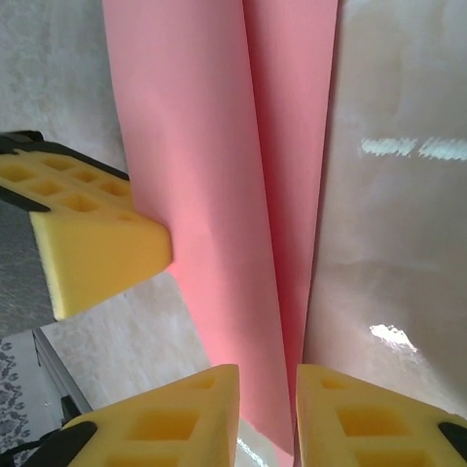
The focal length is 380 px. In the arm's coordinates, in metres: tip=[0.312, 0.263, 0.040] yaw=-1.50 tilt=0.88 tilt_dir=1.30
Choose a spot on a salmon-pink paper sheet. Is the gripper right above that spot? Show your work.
Salmon-pink paper sheet: pixel (222, 82)
Where the gripper would land: (344, 344)
Offset right in the image: about -0.027 m
Offset up in the image: about 0.074 m
Image right, in the arm's axes = (cos(yaw), sin(yaw)) = (cos(-1.50), sin(-1.50)) = (0.071, -0.997)
Image up, in the arm's axes = (-sin(yaw), cos(yaw)) = (0.997, 0.071)
Move = offset right * image right + offset up * image up = -0.027 * (0.071, -0.997) + 0.074 * (0.997, 0.071) = (0.072, 0.032) m
New position = tip + move = (0.312, 0.263) + (0.072, 0.032) = (0.384, 0.295) m
Length of the move = sqrt(0.072^2 + 0.032^2) = 0.079 m
Lined up (within 0.02 m)? 0.079 >= 0.02, so no
